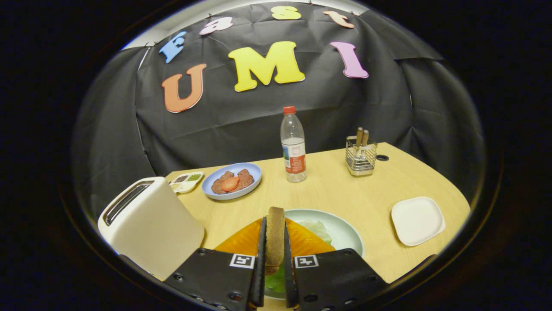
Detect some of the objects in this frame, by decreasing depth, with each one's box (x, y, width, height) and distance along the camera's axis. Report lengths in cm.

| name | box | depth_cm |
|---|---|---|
| yellow letter | [229, 41, 76, 51] | 51.5 |
| blue plate | [201, 163, 61, 37] | 47.5 |
| white square plate | [169, 171, 35, 23] | 41.7 |
| cooked meat patty | [229, 169, 25, 24] | 41.5 |
| cooked meat patty | [211, 171, 23, 23] | 39.1 |
| tomato slice | [221, 176, 18, 15] | 38.5 |
| metal wire basket | [345, 136, 32, 40] | 36.0 |
| clear plastic bottle | [280, 106, 27, 76] | 34.4 |
| light green plate | [265, 209, 99, 91] | 17.2 |

